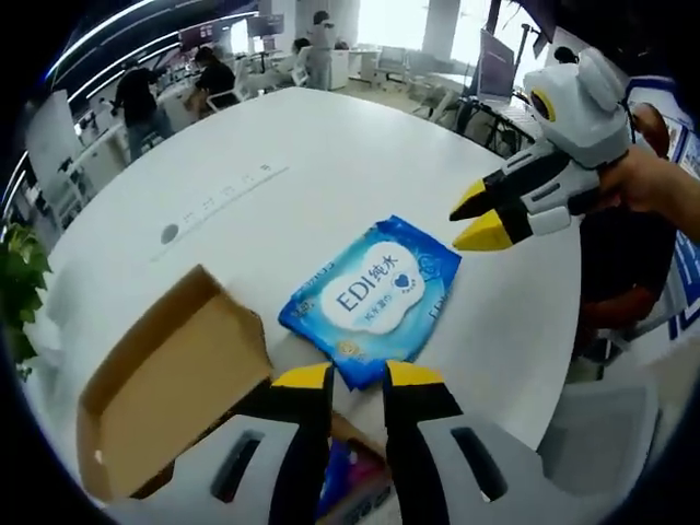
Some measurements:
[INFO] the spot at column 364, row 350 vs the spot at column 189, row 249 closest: The spot at column 364, row 350.
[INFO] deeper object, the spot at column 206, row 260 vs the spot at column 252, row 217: The spot at column 252, row 217.
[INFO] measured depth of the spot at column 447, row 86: 150.0 cm.
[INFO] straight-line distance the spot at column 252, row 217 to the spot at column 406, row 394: 31.6 cm.
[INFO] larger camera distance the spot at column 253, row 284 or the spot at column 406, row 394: The spot at column 253, row 284.
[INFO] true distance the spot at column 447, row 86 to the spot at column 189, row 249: 220.8 cm.
